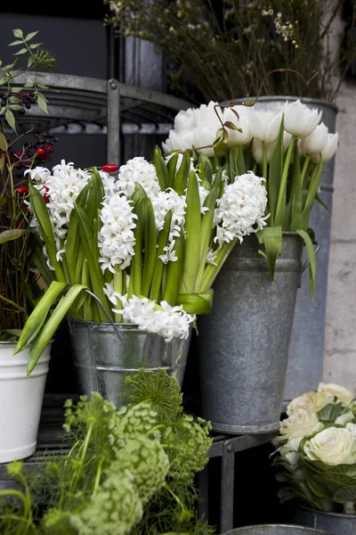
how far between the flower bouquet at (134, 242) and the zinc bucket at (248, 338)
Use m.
~0.294m

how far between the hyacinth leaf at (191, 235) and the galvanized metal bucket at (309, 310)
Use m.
~0.471m

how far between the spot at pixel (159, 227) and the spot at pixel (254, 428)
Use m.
~0.389m

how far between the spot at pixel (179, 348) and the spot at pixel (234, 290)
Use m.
~0.168m

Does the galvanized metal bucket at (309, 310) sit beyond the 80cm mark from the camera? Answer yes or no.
yes

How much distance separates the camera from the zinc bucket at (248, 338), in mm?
~1561mm

